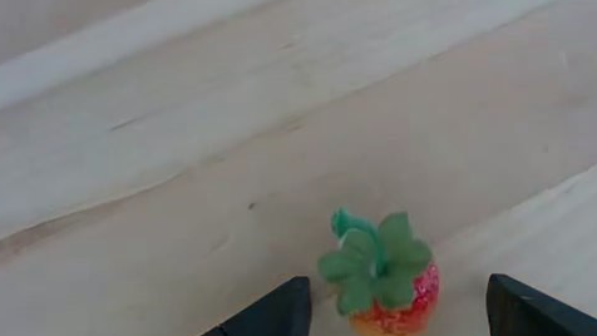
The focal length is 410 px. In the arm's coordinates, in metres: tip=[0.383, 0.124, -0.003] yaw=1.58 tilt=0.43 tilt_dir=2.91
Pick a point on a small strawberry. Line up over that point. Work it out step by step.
Small strawberry: pixel (381, 270)
Spot straight below the gripper: (388, 292)
Gap right in the image ≈ -0.004 m
Gap up in the image ≈ 0.007 m
Image right, in the arm's axes = (cos(yaw), sin(yaw)) = (cos(1.58), sin(1.58)) = (-0.009, 1.000)
Image up, in the arm's axes = (-sin(yaw), cos(yaw)) = (-1.000, -0.009)
Move = gap right × image right + gap up × image up = -0.004 × (-0.009, 1.000) + 0.007 × (-1.000, -0.009) = (-0.007, -0.004) m
Target = tip + move = (0.383, 0.124) + (-0.007, -0.004) = (0.376, 0.120) m
Distance to move = √((-0.007)² + (-0.004)²) = 0.008 m
Lined up already (within 0.02 m)? 0.008 < 0.02, so yes
